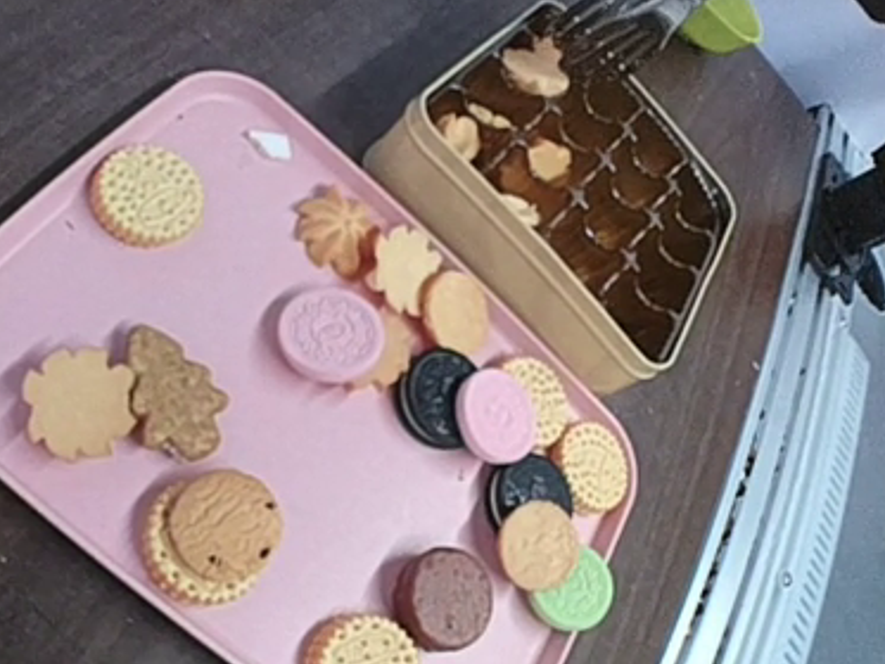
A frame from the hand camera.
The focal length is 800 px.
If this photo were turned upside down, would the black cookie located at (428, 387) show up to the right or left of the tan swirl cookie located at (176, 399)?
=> Left.
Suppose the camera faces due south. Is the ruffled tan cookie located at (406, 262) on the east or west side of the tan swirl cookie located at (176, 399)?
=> West.
